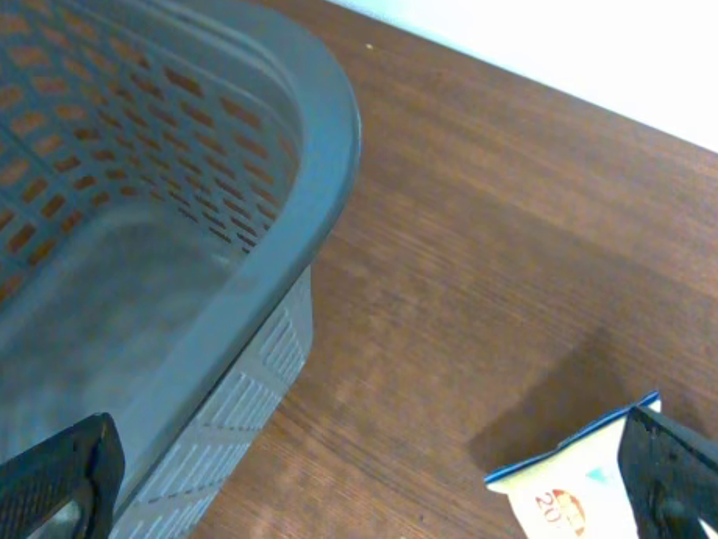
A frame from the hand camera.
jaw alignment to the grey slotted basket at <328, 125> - 15mm left, 37mm up.
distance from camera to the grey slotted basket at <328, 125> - 171mm.
